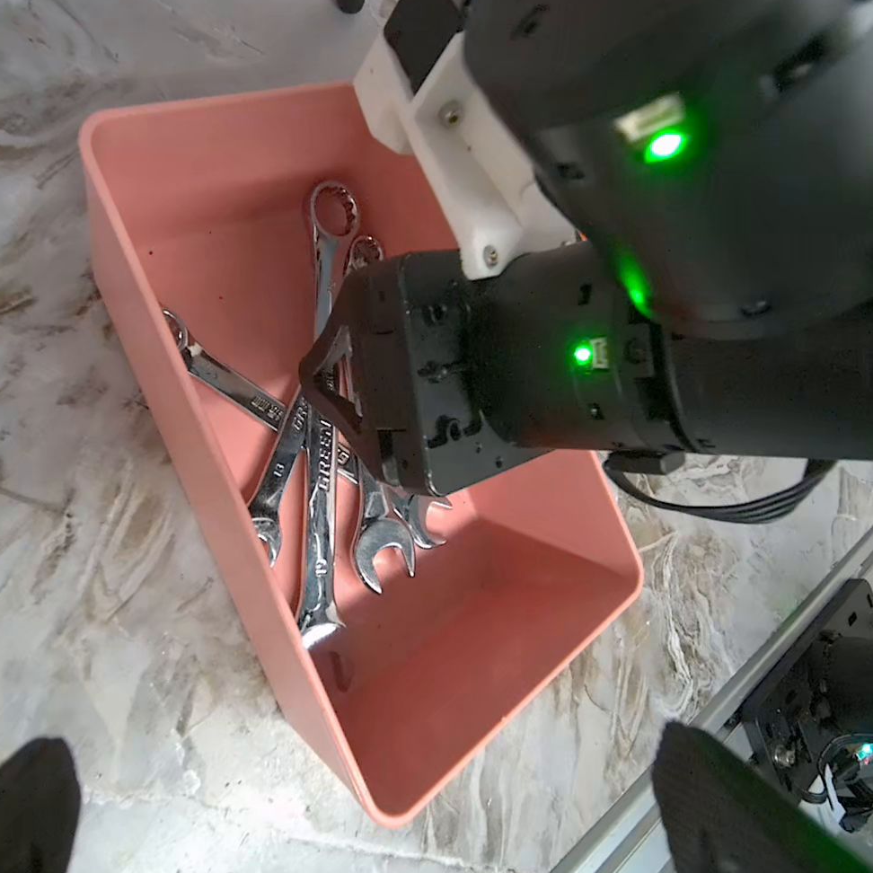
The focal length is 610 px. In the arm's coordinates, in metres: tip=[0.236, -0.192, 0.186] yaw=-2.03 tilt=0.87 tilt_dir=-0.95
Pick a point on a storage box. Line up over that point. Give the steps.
Storage box: pixel (410, 688)
Going straight down, the gripper lands at: (154, 666)
Gap right in the picture: about 0.103 m
Gap up in the picture: about -0.010 m
Picture right, in the arm's axes = (cos(yaw), sin(yaw)) = (cos(-2.03), sin(-2.03)) = (-0.443, -0.896)
Picture up, in the arm's axes = (-sin(yaw), cos(yaw)) = (0.896, -0.443)
Move = gap right * picture right + gap up * picture up = 0.103 * (-0.443, -0.896) + (-0.010) * (0.896, -0.443) = (-0.055, -0.088) m
New position = tip + move = (0.236, -0.192) + (-0.055, -0.088) = (0.181, -0.280) m
Distance to move = sqrt((-0.055)^2 + (-0.088)^2) = 0.104 m
Lined up already (within 0.02 m)? 0.104 >= 0.02, so no
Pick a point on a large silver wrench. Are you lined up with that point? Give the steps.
Large silver wrench: pixel (320, 621)
Going straight down, the gripper lands at: (154, 666)
Gap right in the picture: about 0.068 m
Gap up in the picture: about 0.016 m
Picture right, in the arm's axes = (cos(yaw), sin(yaw)) = (cos(-2.03), sin(-2.03)) = (-0.443, -0.896)
Picture up, in the arm's axes = (-sin(yaw), cos(yaw)) = (0.896, -0.443)
Move = gap right * picture right + gap up * picture up = 0.068 * (-0.443, -0.896) + 0.016 * (0.896, -0.443) = (-0.016, -0.068) m
New position = tip + move = (0.236, -0.192) + (-0.016, -0.068) = (0.220, -0.260) m
Distance to move = sqrt((-0.016)^2 + (-0.068)^2) = 0.070 m
Lined up (within 0.02 m)? 0.070 >= 0.02, so no
